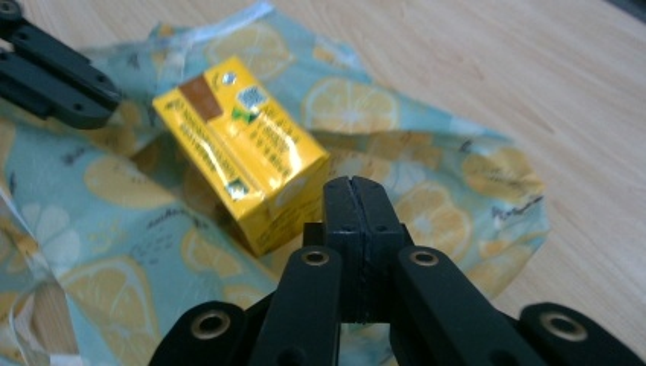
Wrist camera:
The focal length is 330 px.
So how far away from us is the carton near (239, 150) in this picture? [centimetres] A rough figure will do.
12 centimetres

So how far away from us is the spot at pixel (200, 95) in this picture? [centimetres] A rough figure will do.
13 centimetres

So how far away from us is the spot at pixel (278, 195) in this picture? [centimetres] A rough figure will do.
12 centimetres

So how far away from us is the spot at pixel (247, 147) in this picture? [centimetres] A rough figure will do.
12 centimetres

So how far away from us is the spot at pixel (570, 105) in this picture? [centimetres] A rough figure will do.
27 centimetres

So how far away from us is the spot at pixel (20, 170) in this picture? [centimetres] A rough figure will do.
13 centimetres

